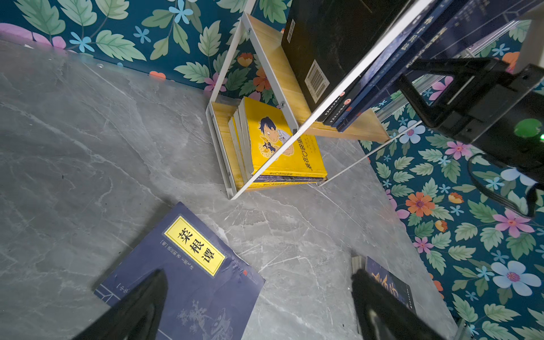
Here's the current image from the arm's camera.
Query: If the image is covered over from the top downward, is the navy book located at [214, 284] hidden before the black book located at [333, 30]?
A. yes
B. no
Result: B. no
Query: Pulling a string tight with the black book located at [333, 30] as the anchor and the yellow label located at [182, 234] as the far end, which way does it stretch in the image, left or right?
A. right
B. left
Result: B. left
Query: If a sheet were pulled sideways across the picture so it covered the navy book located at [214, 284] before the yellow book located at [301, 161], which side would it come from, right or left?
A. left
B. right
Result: A. left
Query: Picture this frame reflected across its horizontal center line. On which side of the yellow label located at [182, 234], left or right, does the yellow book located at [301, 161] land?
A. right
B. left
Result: A. right
